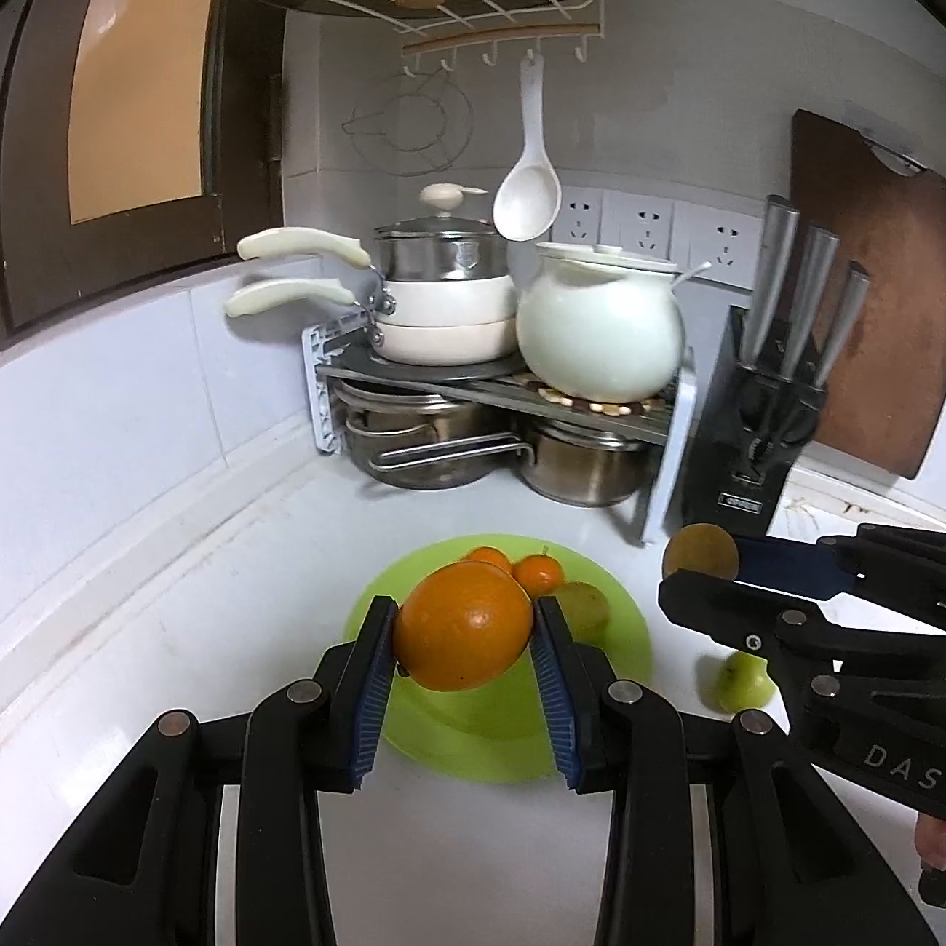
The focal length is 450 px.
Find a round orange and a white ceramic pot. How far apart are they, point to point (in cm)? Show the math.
Round orange: pixel (466, 622), depth: about 10.2 cm
White ceramic pot: pixel (599, 323), depth: about 31.6 cm
Difference in the image plane: about 19.2 cm
Depth difference = 31.6 - 10.2 = 21.4 cm
Distance = sqrt(difference in the image plane^2 + depth difference^2) = sqrt(19.2^2 + 21.4^2) = 28.8 cm
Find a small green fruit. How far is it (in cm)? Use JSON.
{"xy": [745, 685], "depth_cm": 23.6}
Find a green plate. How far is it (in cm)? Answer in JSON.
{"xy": [487, 733], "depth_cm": 25.5}
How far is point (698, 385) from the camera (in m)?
0.495
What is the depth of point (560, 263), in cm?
31.6
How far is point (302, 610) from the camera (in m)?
0.345
